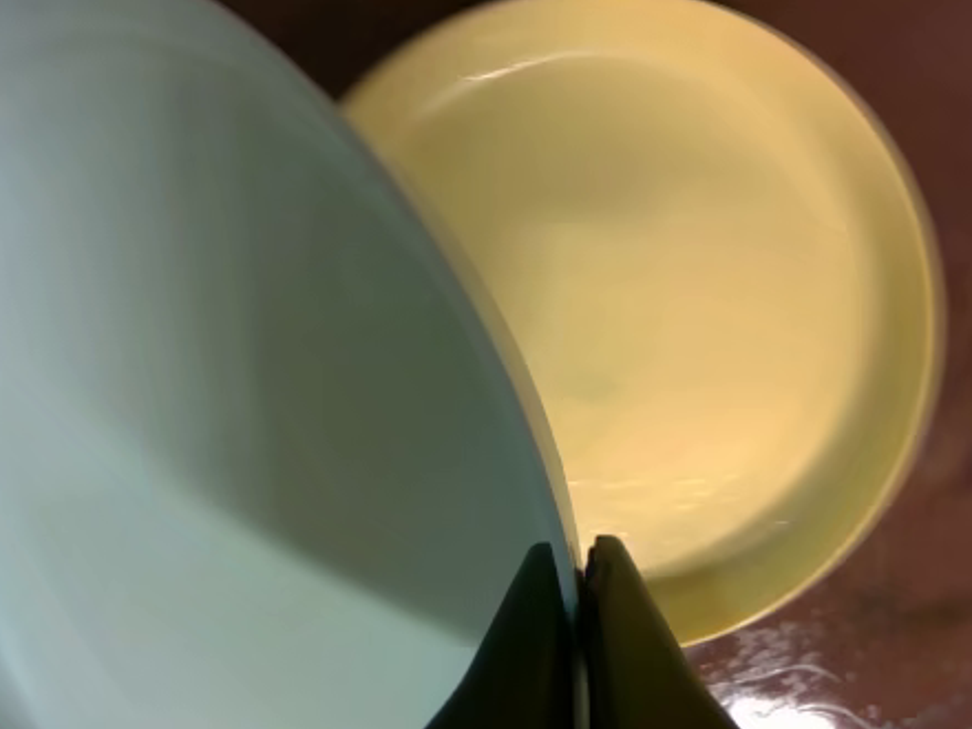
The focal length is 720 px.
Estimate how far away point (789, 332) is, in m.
0.220
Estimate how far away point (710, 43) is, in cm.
20.5
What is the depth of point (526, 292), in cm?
21.7
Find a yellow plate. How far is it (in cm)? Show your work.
Position in the image: (654, 175)
Endpoints: (526, 361), (895, 157)
Size in pixels = sqrt((895 - 526)**2 + (361 - 157)**2) = 422 px
True size ~ 12.5 cm
Distance = focal length * true size / size in pixels = 720 * 12.5 / 422 = 21.3 cm
